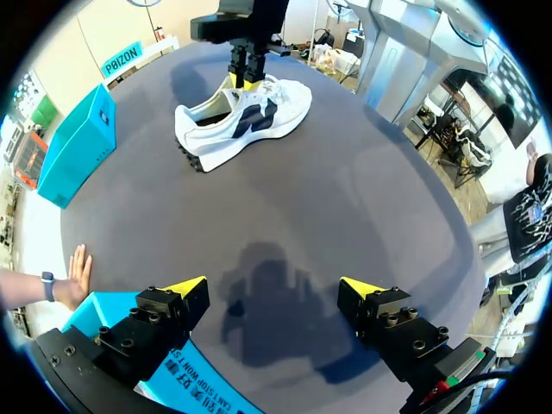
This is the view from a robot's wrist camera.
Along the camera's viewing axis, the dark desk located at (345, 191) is 30.4 cm out.
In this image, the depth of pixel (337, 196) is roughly 30.0 cm.
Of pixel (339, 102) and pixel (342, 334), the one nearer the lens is pixel (342, 334).
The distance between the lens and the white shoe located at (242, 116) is 26.0 cm.
